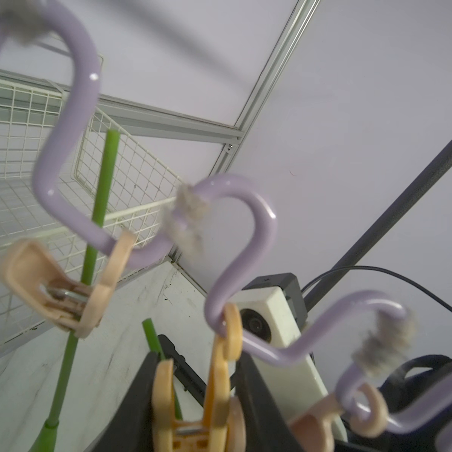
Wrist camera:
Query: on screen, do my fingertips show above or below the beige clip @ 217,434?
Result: The fingertips appear above the beige clip @ 217,434 in the picture.
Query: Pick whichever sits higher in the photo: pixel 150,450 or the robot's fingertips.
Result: In the photo, the robot's fingertips appear higher than pixel 150,450.
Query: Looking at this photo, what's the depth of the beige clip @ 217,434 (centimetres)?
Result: Roughly 6.1 cm from the viewpoint.
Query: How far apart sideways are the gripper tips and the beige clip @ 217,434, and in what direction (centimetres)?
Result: Looks like 0.4 cm right.
